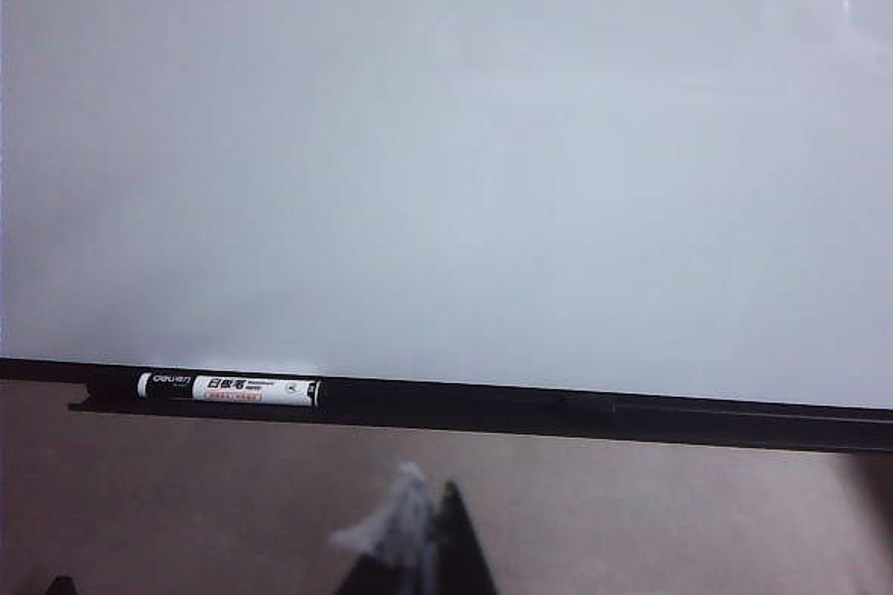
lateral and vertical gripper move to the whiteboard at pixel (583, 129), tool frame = 0.054 m to the right, then 0.055 m down.
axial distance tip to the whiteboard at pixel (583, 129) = 0.297 m.
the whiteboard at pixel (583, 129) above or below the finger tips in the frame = Above.
